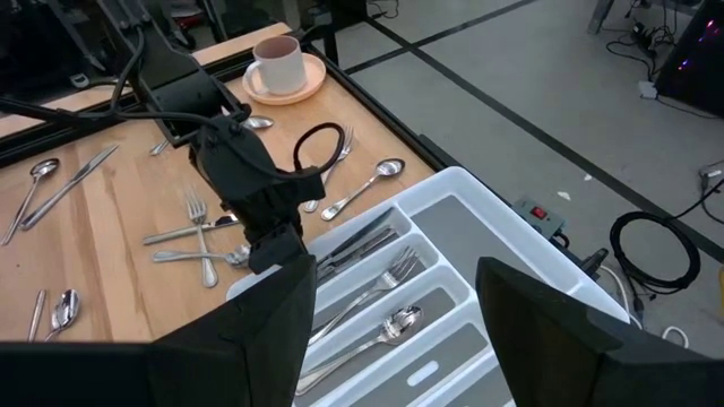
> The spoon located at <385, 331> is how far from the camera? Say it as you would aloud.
forty-five centimetres
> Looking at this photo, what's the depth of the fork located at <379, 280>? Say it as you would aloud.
fifty centimetres
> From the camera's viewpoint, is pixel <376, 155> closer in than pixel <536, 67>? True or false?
true
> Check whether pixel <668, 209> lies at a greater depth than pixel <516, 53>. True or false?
false
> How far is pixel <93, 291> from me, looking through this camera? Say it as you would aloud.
fifty-three centimetres
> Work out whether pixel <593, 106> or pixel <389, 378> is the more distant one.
pixel <593, 106>
